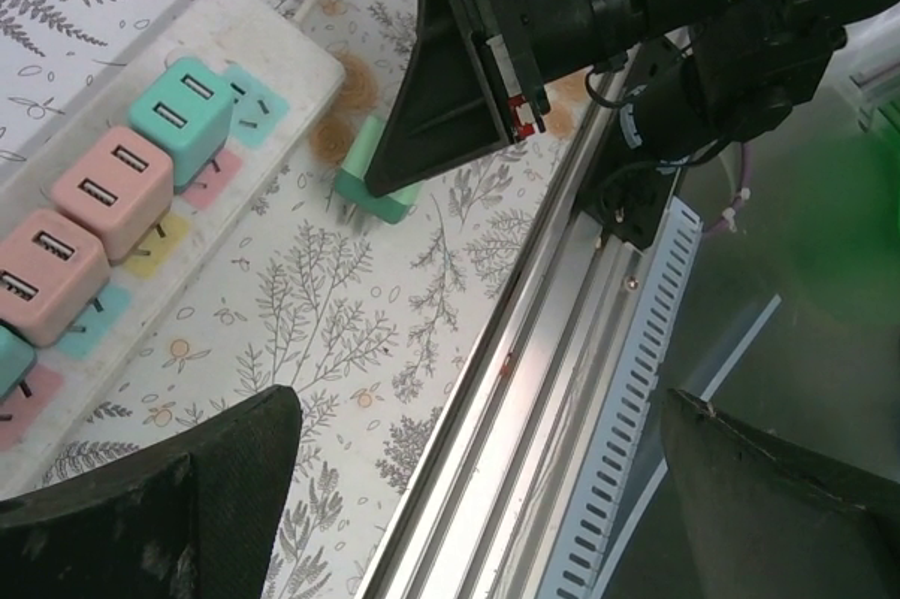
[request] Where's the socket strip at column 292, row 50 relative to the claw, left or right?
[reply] With the gripper as reference, the socket strip at column 292, row 50 sits to the left.
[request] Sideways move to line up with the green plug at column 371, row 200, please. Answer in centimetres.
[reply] The arm's lateral step to align the jaws with the green plug at column 371, row 200 is 6.1cm to the left.
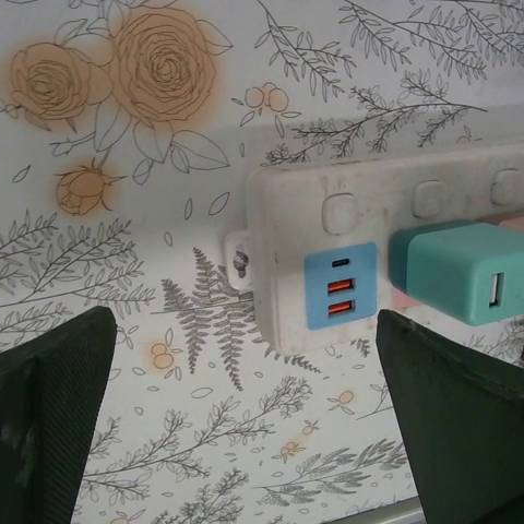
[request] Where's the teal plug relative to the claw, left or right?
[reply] With the gripper as reference, the teal plug sits to the right.
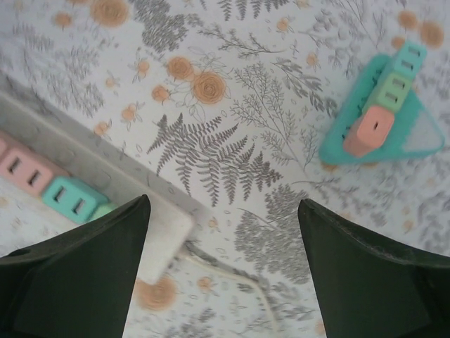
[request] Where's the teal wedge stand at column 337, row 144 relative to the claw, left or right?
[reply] With the gripper as reference, the teal wedge stand at column 337, row 144 sits to the right.
